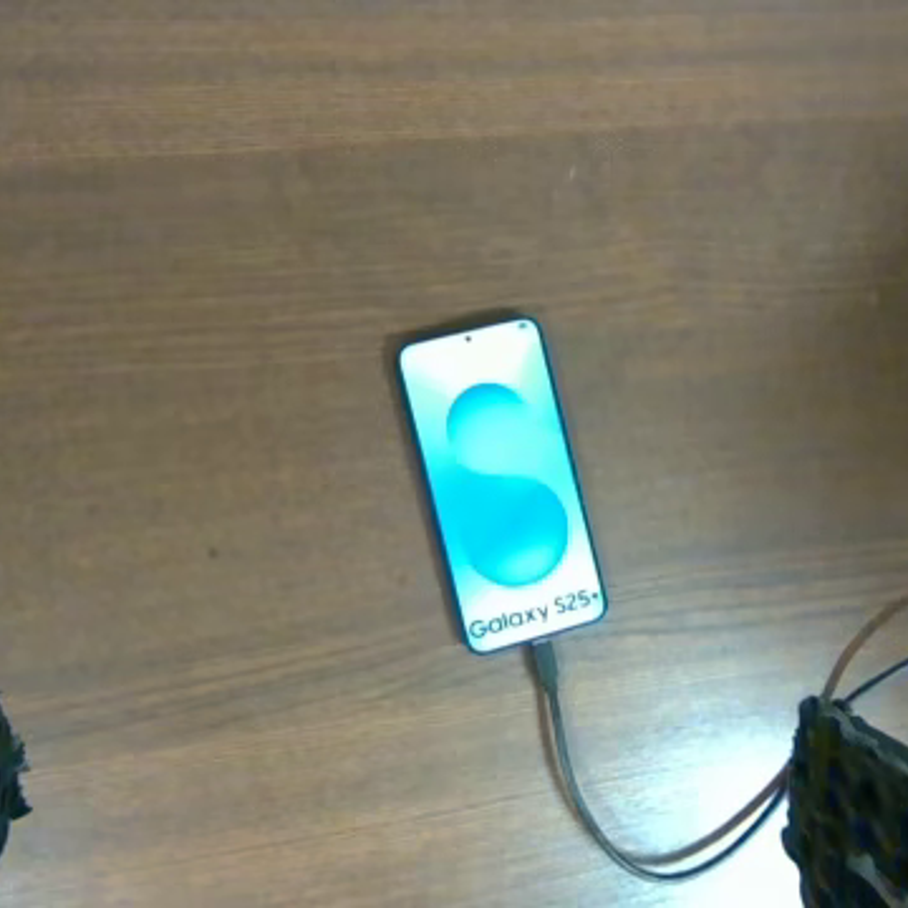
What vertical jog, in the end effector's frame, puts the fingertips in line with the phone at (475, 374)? Move 0.070 metres down.
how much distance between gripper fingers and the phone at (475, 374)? Estimated at 0.320 metres.
